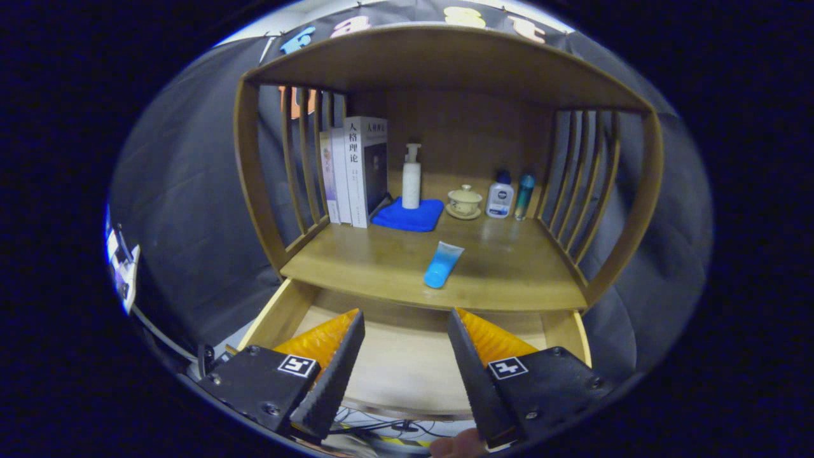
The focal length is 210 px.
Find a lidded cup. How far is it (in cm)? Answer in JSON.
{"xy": [464, 201], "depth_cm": 44.0}
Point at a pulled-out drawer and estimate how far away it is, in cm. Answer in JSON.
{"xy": [407, 362], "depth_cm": 27.2}
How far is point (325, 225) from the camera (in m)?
0.441
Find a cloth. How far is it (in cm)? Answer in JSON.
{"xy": [408, 215], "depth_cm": 46.1}
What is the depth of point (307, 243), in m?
0.375
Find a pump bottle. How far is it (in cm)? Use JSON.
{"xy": [411, 177], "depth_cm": 47.5}
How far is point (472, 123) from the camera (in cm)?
40.8
